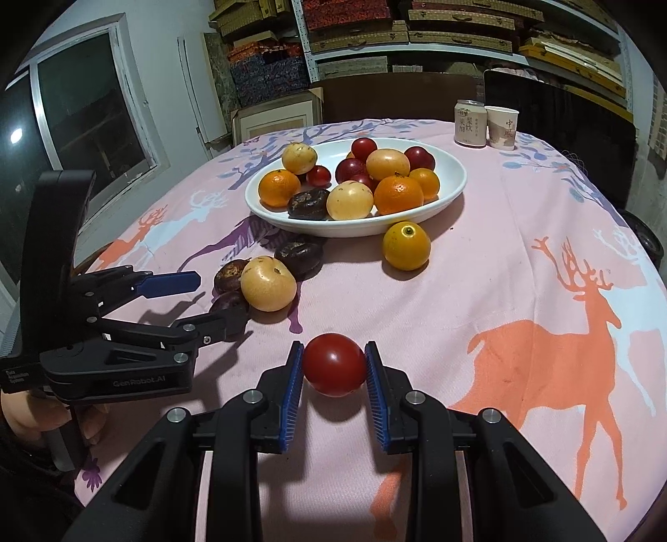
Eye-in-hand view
Suppose a cable pulls the small orange near 397,192 and the paper cup toward the lens at the same speed. Does the paper cup arrive first?
A) yes
B) no
B) no
If this shot were displayed unmirrored, unlike a selfie preview, is the red tomato near 334,364 on the left or right of the paper cup?
A) right
B) left
B) left
Scanning the photo from top to bottom, which of the paper cup or the yellow fruit near 406,243 would you reach last?
A) the paper cup
B) the yellow fruit
B) the yellow fruit
A mislabeled point sits on the paper cup although it was supposed to mark the small orange near 397,192. Is the mistake an offset to the right or left?
A) right
B) left
A) right
If a horizontal line sweeps down the photo from its top edge, which would it touch first, the yellow fruit near 406,243 or the paper cup?
A) the yellow fruit
B) the paper cup
B) the paper cup
Suppose someone pokes the white plate near 452,176 so it slides right in the picture; does it go away from the centre or toward the centre of the frame?
A) toward the centre
B) away from the centre
B) away from the centre
